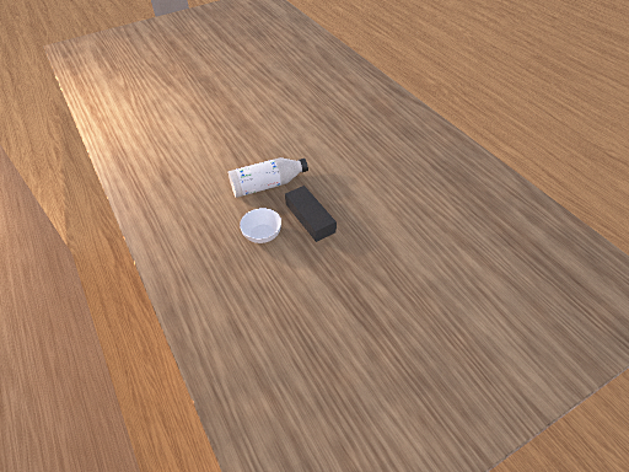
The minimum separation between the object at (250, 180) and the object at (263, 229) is 0.067 m.
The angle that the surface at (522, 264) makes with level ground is 0 deg.
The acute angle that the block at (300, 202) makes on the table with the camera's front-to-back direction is 29 deg.
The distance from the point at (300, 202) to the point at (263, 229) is 0.093 m.
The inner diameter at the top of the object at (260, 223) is 0.079 m.
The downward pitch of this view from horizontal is 49 deg.
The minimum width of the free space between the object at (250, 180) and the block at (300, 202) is 0.039 m.
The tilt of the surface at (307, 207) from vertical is 90 deg.
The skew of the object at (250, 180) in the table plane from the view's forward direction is 71 deg.
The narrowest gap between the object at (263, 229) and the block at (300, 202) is 0.040 m.
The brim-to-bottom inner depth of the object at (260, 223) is 0.030 m.
